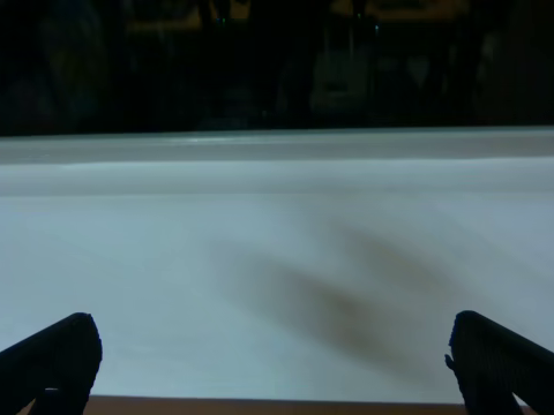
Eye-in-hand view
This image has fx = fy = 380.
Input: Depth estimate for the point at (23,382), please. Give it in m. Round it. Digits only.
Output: 0.07
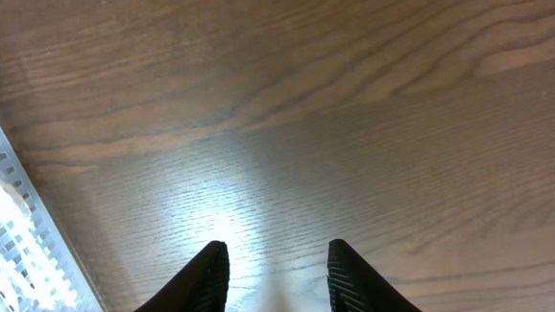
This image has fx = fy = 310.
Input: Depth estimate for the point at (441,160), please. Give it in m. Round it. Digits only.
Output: 0.31
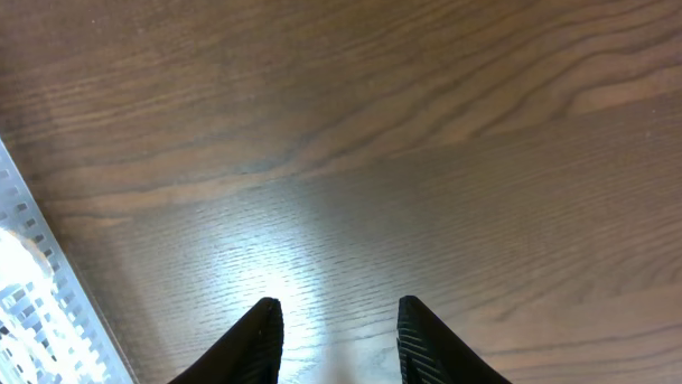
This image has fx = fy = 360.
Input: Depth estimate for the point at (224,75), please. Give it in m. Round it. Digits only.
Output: 0.27
